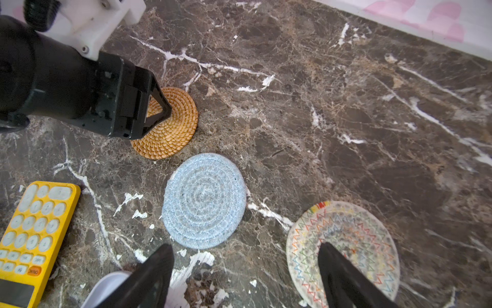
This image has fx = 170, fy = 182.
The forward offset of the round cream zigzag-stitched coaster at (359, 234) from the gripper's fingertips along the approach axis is 0.06 m.
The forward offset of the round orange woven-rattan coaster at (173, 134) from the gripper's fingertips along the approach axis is 0.17 m.
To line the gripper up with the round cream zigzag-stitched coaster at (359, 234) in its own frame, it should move 0.12 m right and 0.06 m down.
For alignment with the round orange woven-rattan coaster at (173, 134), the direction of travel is left.
